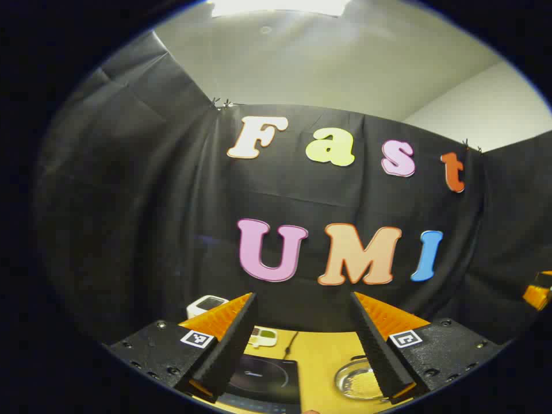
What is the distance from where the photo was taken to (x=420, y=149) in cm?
71.2

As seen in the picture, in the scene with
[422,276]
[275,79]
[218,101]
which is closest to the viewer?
[422,276]

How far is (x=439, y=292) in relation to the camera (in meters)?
0.576

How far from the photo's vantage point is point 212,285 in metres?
0.772

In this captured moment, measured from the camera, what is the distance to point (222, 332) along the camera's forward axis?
0.081 metres

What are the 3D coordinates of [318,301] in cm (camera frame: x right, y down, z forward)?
(16.8, 46.4, 68.7)

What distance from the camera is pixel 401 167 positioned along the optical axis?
0.718 meters

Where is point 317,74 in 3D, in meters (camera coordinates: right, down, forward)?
(0.374, -1.672, 1.495)

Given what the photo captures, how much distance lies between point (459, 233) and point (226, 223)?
1.175 metres

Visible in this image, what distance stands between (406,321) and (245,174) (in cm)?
83.0

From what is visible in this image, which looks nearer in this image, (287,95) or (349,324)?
(349,324)

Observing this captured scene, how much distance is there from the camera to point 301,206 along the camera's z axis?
0.755 metres

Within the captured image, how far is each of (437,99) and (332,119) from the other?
1717mm

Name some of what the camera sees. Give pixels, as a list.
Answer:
- black induction cooktop (264, 376)
- pot (359, 379)

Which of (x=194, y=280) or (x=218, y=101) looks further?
(x=218, y=101)

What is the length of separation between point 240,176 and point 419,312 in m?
1.224

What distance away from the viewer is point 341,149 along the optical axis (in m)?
0.792

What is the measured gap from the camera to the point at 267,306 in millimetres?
715
